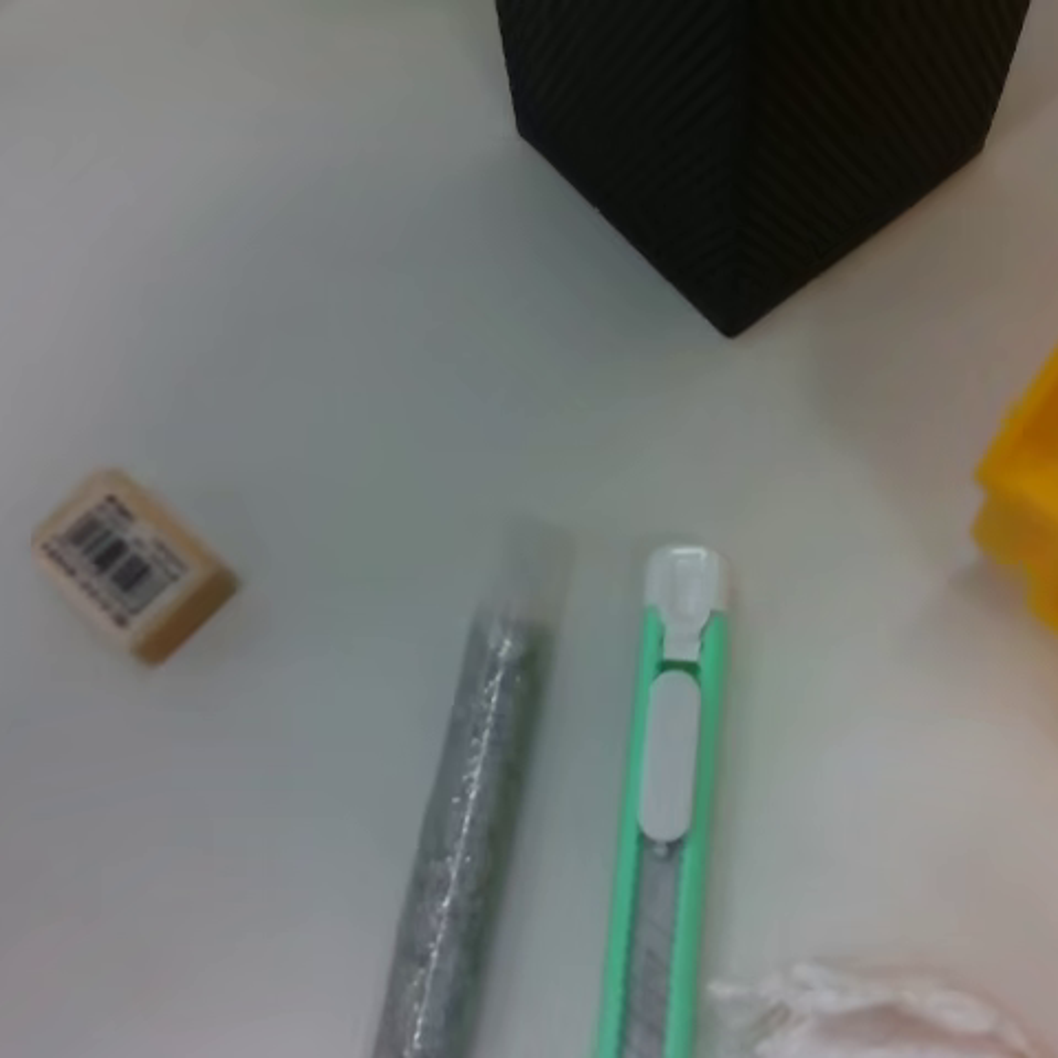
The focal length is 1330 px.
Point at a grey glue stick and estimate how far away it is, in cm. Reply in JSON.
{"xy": [459, 838], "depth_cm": 23.0}
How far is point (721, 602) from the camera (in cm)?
23.8
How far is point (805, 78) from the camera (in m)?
0.216
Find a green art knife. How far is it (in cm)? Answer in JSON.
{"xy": [662, 827], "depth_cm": 22.0}
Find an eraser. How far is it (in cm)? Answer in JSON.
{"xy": [131, 565], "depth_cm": 24.6}
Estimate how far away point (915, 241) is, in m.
0.276
